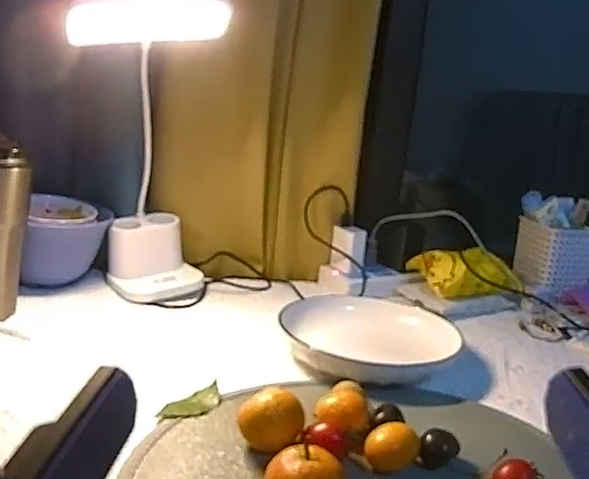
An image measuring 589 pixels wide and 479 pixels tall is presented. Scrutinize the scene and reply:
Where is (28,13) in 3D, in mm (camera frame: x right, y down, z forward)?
(-341, -280, 517)

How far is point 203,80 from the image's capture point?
0.562 m

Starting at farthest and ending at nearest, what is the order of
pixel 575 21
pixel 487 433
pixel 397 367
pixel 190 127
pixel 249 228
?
pixel 575 21 → pixel 249 228 → pixel 190 127 → pixel 397 367 → pixel 487 433

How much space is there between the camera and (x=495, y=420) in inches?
14.06

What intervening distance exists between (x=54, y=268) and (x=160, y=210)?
0.164 m

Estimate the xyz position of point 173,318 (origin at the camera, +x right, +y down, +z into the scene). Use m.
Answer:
(-0.126, 0.081, 0.503)

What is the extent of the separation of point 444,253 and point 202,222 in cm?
31.5

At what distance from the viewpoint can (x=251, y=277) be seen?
67.2cm

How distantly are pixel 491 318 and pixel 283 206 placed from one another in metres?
0.304

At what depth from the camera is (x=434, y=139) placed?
0.754 meters

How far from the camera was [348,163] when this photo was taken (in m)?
0.632

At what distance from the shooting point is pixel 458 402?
384mm

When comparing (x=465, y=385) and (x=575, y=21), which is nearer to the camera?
(x=465, y=385)

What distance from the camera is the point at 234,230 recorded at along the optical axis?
0.645 meters

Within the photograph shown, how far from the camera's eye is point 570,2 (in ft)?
2.627

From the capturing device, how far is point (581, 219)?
0.653m

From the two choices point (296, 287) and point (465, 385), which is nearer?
point (465, 385)

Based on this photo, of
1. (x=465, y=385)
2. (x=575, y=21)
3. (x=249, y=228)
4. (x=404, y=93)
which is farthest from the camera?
(x=575, y=21)

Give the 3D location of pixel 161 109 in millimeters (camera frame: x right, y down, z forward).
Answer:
(-164, -157, 578)

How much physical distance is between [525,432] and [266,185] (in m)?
0.422

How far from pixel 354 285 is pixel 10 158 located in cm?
42.5

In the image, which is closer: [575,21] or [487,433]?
[487,433]

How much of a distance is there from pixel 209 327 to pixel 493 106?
0.605m
